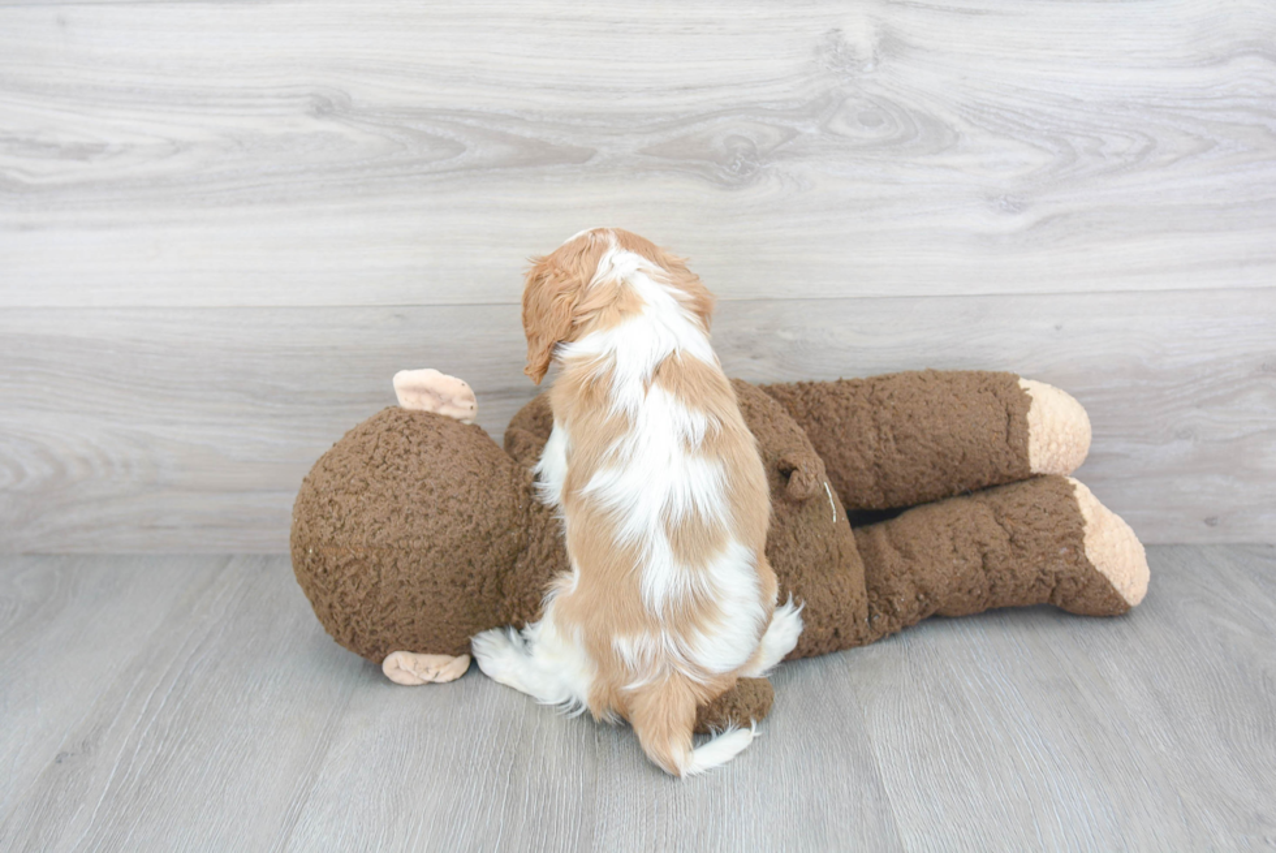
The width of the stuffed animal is 8.1 inches.
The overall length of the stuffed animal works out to 19.6 inches.
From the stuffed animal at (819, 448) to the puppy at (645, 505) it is 7.3 inches.
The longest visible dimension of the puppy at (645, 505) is 11.5 inches.
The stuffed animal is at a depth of 30.7 inches.
